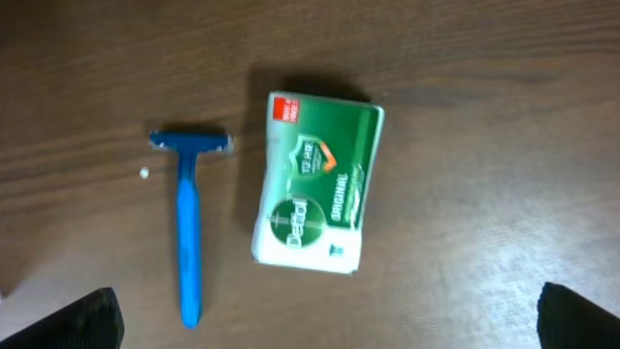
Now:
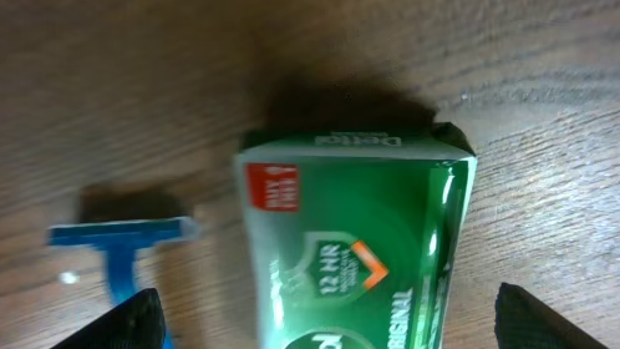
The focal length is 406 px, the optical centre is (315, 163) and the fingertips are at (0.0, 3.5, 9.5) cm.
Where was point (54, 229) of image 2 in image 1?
[152, 133]
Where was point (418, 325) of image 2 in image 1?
[349, 200]
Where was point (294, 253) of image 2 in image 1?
[291, 146]
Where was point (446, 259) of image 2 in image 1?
[366, 161]
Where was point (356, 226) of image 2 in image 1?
[323, 135]
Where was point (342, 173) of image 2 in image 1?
[320, 106]
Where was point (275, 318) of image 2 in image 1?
[274, 186]
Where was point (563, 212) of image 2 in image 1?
[440, 167]
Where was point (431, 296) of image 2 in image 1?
[357, 182]
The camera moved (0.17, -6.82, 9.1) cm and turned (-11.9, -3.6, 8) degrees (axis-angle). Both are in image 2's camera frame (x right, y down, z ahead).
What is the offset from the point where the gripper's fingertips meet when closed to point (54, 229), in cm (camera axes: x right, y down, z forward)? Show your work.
In image 1: (152, 133)
Lens distortion: small
Without the rotation = (152, 133) rotated by (11.9, 3.6, -8) degrees = (168, 70)
Shift in y = 70 - 229 = -159 px
Pixels from centre = 70 - 163 = -93 px
Depth = (focal length * move down - pixels from centre * move ahead) / shift = (406 * (-6.82) - (-93) * 9.1) / (-159) = (-2768.92 - (-846.3)) / (-159) = -1922.62 / (-159) = 12.1 cm
Right of the camera = (x - centre x) * depth / focal length = (54 - 315) * 12.1 / 406 = -7.8 cm
Down from the camera = (y - centre y) * depth / focal length = (229 - 163) * 12.1 / 406 = 2.0 cm
Offset = (right, down, depth) - fingertips = (-7.8, 2.0, 12.1) - (0.0, 3.5, 9.5) = (-7.8, -1.5, 2.6) cm
If I closed now, would that point be between the fingertips? no
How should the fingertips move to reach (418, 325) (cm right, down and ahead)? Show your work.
In image 1: (349, 200)
Lens distortion: small
Without the rotation = (349, 200) rotated by (11.9, 3.6, -8) degrees = (374, 109)
Shift in y = 109 - 325 = -216 px
Pixels from centre = 109 - 163 = -54 px
Depth = (focal length * move down - pixels from centre * move ahead) / shift = (406 * (-6.82) - (-54) * 9.1) / (-216) = (-2768.92 - (-491.4)) / (-216) = -2277.52 / (-216) = 10.5 cm
Right of the camera = (x - centre x) * depth / focal length = (418 - 315) * 10.5 / 406 = 2.7 cm
Down from the camera = (y - centre y) * depth / focal length = (325 - 163) * 10.5 / 406 = 4.2 cm
Offset = (right, down, depth) - fingertips = (2.7, 4.2, 10.5) - (0.0, 3.5, 9.5) = (2.7, 0.7, 1.0) cm
If I closed now, would that point be between the fingertips? maybe
